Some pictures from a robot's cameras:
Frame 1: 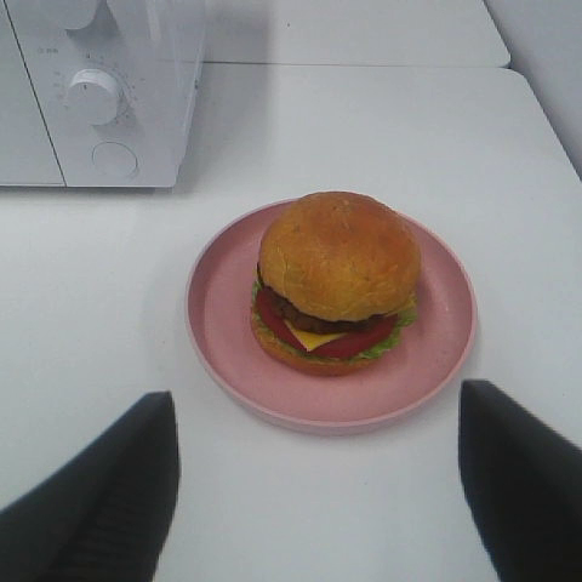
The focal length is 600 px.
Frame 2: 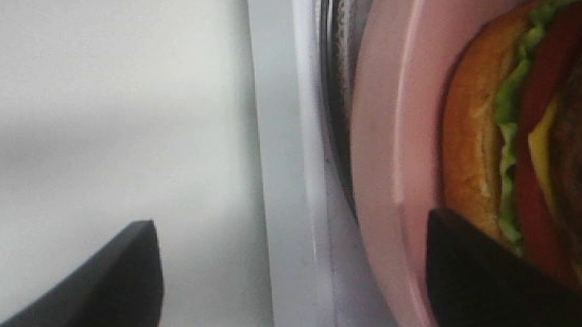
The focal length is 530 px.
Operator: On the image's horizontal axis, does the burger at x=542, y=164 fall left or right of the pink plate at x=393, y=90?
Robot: right
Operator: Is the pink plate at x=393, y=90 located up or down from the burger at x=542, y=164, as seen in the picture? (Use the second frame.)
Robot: up
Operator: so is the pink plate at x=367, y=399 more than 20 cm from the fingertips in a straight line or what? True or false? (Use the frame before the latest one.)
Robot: true
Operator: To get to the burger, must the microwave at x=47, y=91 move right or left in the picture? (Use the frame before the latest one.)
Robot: right
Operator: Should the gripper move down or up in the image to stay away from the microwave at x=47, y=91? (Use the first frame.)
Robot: down
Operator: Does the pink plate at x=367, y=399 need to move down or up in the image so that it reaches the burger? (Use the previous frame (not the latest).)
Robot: up
